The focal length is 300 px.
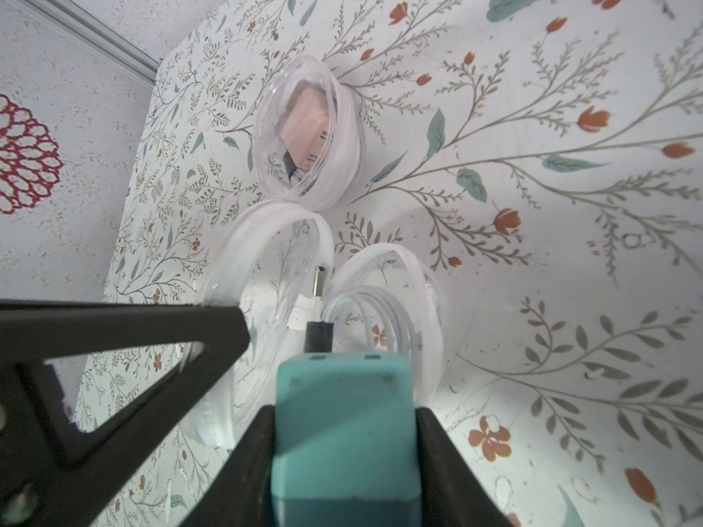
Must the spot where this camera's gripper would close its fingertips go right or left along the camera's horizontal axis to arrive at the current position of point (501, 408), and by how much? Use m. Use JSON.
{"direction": "right", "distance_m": 0.068}

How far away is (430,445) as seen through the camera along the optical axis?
0.08 meters

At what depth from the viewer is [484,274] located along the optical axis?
148mm

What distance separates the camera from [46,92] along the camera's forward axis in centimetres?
45.9

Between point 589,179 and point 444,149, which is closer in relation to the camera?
point 589,179

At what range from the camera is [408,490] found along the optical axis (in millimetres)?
80

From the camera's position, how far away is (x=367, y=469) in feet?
0.27

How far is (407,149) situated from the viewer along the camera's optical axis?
18.9 cm

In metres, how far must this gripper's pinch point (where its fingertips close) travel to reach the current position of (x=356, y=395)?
0.02

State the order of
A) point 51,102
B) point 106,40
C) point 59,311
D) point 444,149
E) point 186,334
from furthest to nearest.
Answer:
point 106,40
point 51,102
point 444,149
point 186,334
point 59,311

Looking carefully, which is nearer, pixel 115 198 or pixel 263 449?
pixel 263 449

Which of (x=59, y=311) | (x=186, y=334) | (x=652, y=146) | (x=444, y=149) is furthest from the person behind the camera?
(x=444, y=149)

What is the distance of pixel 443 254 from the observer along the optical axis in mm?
162

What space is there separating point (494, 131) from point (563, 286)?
0.08m

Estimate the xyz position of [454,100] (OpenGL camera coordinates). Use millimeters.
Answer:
(61, 91, -176)

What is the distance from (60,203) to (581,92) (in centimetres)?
67.5

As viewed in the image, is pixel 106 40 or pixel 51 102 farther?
pixel 106 40

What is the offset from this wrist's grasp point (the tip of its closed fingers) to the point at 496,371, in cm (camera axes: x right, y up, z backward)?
(6.8, 0.3, -4.1)

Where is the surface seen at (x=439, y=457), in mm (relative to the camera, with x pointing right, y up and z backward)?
(21, -44, -73)

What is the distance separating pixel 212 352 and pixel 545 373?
133 millimetres

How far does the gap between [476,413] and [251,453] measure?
0.11 metres

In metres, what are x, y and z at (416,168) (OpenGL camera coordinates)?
(0.040, 0.055, -0.182)

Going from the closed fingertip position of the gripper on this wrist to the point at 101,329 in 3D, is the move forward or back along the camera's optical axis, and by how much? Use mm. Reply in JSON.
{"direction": "back", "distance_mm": 19}

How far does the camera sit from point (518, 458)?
5.00 inches

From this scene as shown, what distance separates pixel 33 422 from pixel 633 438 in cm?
18.1

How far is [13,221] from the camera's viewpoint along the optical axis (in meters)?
0.43

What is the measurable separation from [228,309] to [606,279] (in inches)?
5.82
